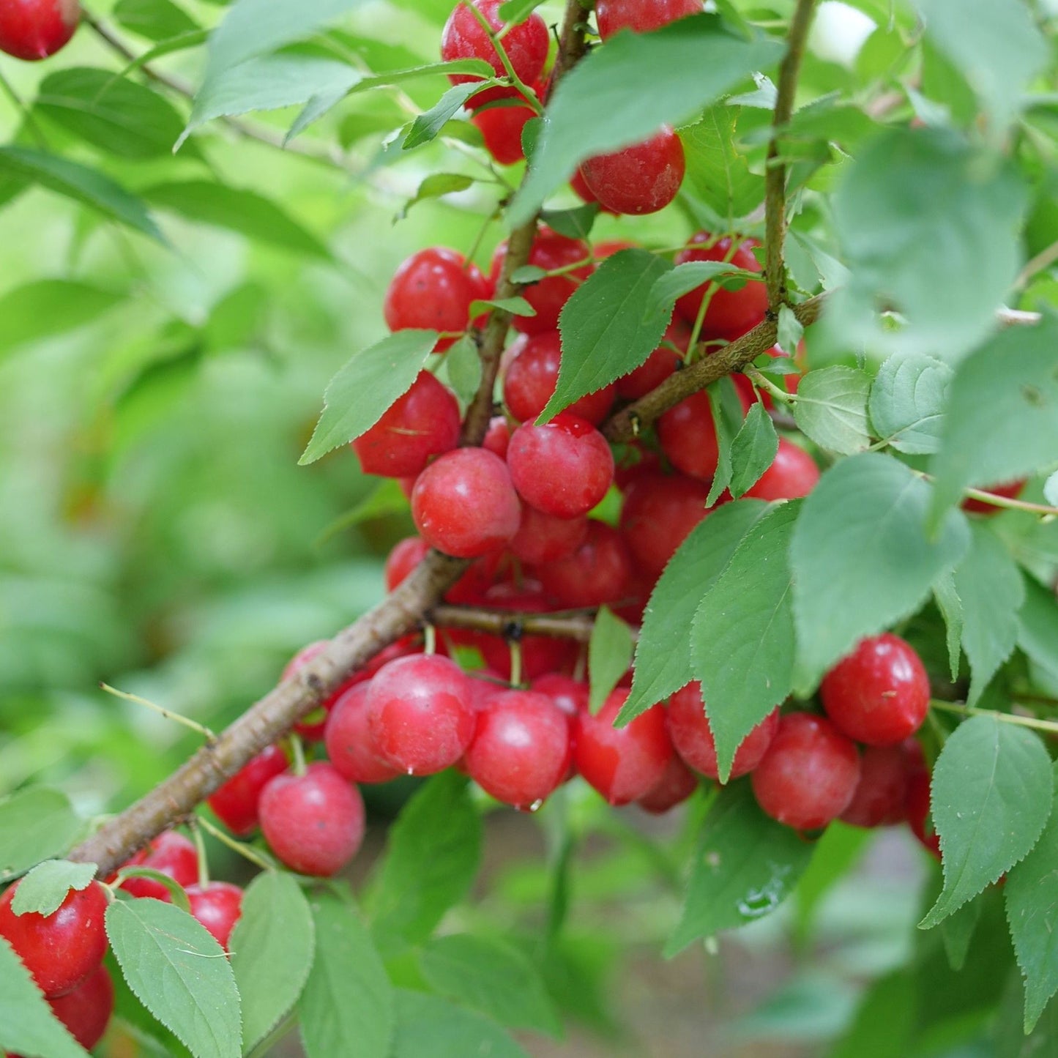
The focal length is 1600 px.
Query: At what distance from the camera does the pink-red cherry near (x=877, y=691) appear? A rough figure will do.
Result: About 31 cm
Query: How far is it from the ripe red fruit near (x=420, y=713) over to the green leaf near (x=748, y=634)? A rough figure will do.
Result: About 7 cm
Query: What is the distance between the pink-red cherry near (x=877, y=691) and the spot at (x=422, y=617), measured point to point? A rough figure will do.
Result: About 9 cm
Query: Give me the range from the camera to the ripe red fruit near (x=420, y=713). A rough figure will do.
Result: About 31 cm
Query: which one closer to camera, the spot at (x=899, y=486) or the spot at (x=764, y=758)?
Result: The spot at (x=899, y=486)
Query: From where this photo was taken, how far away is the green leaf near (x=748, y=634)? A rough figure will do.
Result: About 28 cm
